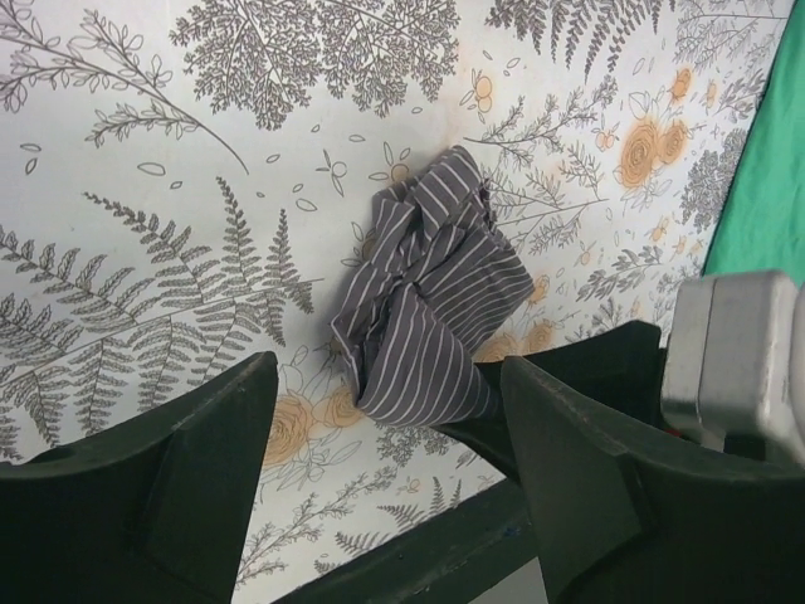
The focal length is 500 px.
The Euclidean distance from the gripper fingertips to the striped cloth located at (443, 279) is 10.2cm.
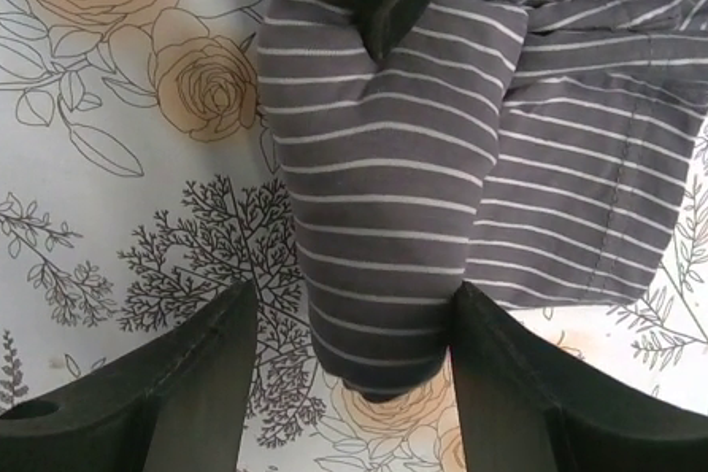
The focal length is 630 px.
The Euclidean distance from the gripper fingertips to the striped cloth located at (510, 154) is 5.7cm.
